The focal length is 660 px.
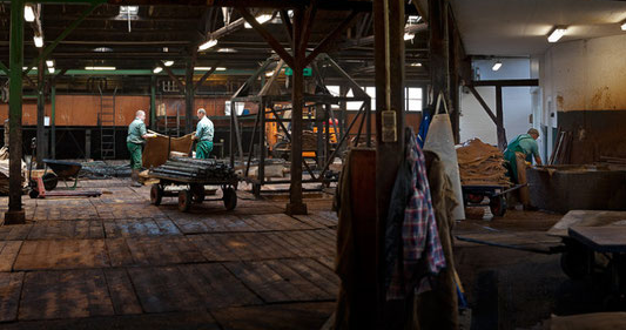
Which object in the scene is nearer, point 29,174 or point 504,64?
point 29,174

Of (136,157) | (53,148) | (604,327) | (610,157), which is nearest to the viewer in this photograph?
(604,327)

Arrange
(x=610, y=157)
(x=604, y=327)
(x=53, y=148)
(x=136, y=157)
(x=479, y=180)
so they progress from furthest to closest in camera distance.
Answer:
(x=53, y=148) → (x=136, y=157) → (x=610, y=157) → (x=479, y=180) → (x=604, y=327)

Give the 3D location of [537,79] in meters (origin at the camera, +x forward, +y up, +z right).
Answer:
(19.81, 2.56, 6.71)

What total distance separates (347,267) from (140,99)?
27.2 m

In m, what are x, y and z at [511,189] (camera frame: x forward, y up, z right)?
(11.55, -0.43, 3.47)

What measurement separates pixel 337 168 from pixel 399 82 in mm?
13251

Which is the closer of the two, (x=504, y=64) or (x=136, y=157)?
(x=136, y=157)

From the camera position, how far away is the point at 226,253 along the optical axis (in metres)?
7.90

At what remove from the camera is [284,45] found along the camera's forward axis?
19.8m

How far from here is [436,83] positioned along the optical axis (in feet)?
29.6

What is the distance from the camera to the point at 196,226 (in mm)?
10180

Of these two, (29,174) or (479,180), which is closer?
(479,180)

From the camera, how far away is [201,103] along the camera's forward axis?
30.2 m

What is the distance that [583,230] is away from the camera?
6087 mm

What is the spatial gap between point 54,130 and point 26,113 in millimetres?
1834

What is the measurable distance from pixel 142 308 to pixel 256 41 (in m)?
14.8

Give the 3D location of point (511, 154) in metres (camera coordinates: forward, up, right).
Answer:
(12.81, 0.20, 3.84)

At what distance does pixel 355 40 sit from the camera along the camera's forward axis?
16.6m

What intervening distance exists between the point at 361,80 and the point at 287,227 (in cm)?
2155

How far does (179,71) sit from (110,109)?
3492mm

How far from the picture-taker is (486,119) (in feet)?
99.8

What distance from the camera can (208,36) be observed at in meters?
17.2
